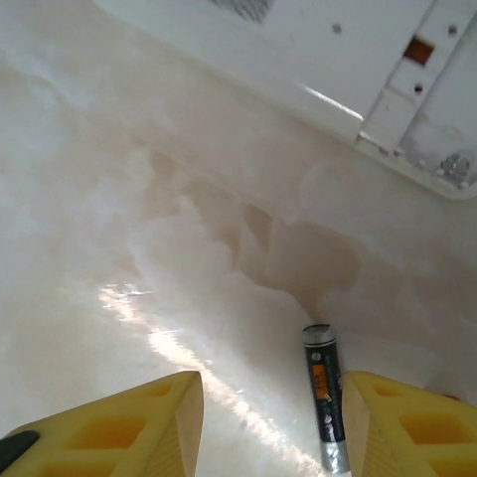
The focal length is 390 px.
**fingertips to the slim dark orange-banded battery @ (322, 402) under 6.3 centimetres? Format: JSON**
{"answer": true}

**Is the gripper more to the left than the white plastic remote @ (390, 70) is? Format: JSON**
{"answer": true}

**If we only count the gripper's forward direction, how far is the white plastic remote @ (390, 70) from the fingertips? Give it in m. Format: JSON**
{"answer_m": 0.036}

